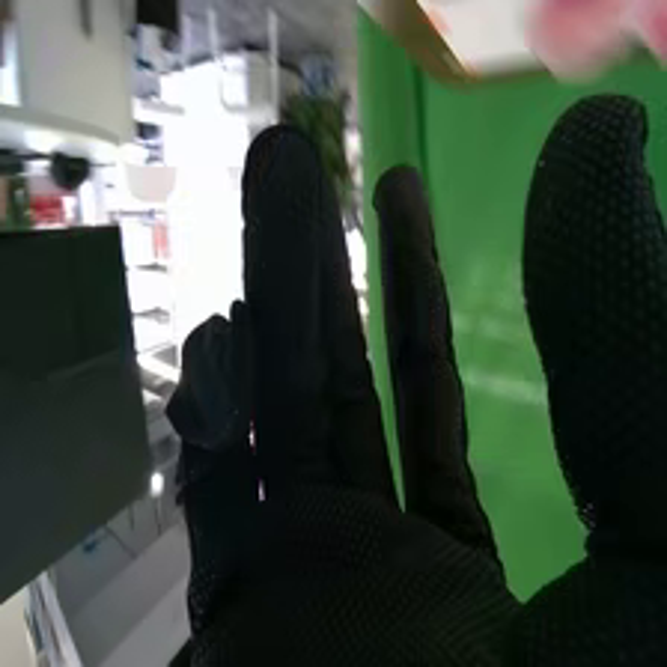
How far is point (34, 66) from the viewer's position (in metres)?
1.489

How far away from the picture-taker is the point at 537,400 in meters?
1.093

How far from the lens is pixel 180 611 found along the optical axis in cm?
260.9

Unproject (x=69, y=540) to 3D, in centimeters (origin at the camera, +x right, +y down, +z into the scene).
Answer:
(-54.4, 24.0, 67.9)

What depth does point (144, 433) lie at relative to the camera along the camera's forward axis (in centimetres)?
75.9

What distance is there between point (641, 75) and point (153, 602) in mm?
3327

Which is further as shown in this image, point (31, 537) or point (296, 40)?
point (296, 40)

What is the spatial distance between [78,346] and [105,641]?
257.8cm

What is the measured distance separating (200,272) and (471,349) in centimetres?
233.9

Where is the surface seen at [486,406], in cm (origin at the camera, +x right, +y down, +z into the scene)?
(52.7, 14.9, 117.8)

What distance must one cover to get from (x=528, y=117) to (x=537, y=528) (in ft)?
2.482

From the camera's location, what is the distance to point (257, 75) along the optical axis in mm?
2480

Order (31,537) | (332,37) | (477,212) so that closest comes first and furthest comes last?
(31,537)
(477,212)
(332,37)

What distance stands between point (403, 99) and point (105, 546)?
11.438 feet

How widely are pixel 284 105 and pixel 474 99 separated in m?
1.795

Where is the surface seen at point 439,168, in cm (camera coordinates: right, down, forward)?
(35.6, -31.9, 116.7)

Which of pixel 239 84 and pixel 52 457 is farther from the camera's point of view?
pixel 239 84

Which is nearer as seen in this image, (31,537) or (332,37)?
(31,537)

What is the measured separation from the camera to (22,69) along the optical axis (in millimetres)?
1462

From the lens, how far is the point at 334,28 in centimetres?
226.1

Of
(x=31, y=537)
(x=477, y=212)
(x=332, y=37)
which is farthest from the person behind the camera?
(x=332, y=37)

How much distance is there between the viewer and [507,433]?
3.778 ft

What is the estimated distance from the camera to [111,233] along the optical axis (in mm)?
693
